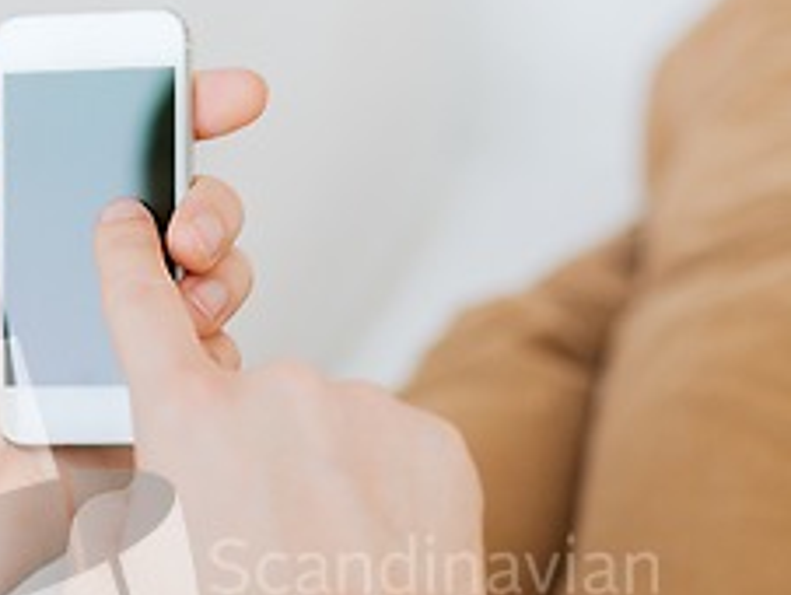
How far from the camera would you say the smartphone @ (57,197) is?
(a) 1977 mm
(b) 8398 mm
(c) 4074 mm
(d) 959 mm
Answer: d
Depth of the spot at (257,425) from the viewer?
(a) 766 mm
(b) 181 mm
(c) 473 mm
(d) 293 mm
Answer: a
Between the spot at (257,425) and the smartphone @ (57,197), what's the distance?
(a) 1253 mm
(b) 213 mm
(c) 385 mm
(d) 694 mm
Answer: b
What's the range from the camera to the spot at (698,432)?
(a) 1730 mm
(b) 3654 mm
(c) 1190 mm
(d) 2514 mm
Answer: c
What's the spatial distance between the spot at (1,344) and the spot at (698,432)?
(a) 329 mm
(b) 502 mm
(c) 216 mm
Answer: a
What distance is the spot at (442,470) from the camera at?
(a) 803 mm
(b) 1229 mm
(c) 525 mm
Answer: a
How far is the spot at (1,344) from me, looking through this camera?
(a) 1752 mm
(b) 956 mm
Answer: b
